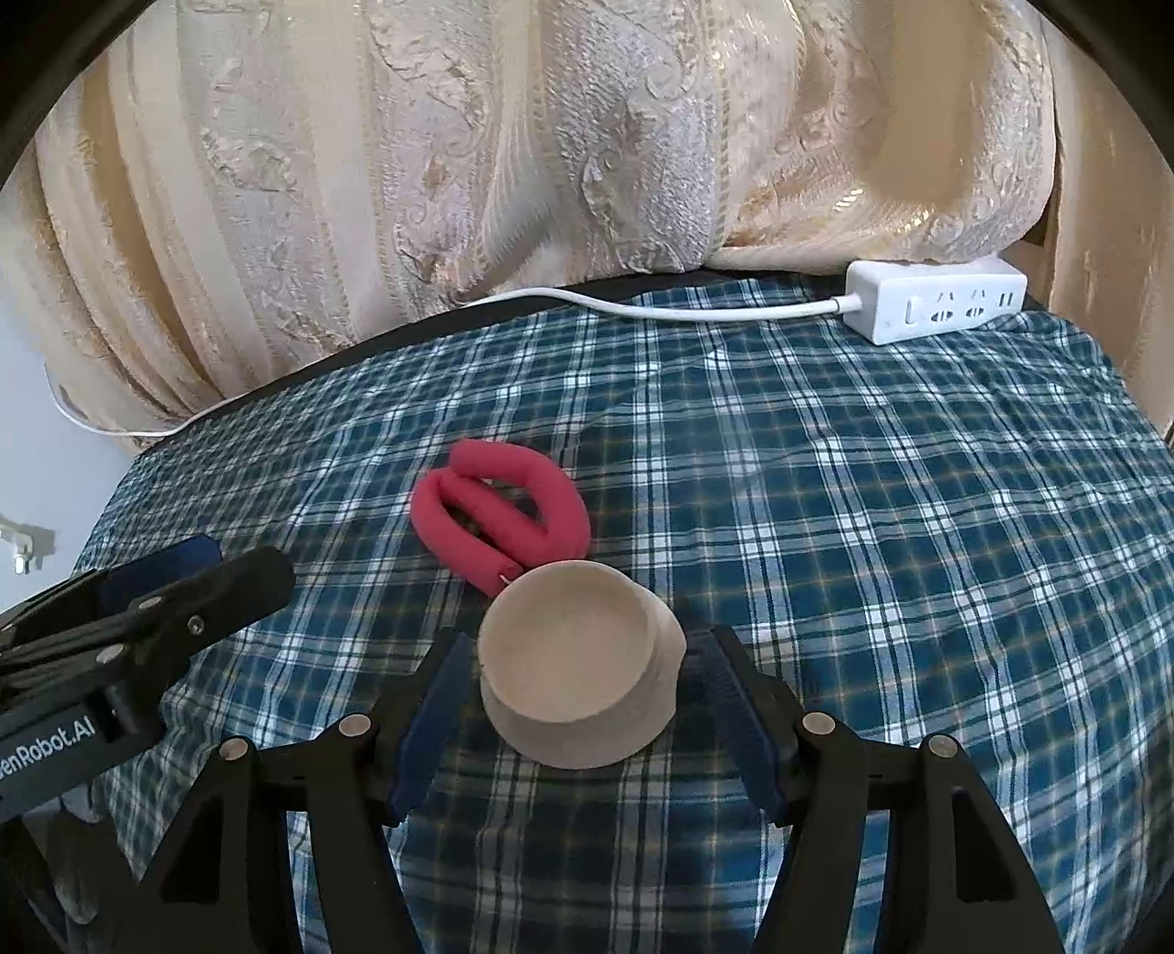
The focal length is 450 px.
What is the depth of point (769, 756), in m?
0.07
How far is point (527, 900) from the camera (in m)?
0.09
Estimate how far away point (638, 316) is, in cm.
26.2
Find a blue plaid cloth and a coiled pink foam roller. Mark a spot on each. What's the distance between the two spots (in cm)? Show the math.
Blue plaid cloth: pixel (881, 529), depth ≈ 14.0 cm
Coiled pink foam roller: pixel (507, 514), depth ≈ 16.2 cm
Difference across the image ≈ 13.6 cm
Depth difference = 16.2 − 14.0 = 2.2 cm
Total distance = √(difference across the image² + depth difference²) = √(13.6² + 2.2²) = 13.8 cm
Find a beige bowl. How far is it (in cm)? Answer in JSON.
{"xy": [580, 665], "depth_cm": 11.4}
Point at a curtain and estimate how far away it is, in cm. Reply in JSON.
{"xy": [514, 147], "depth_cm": 21.0}
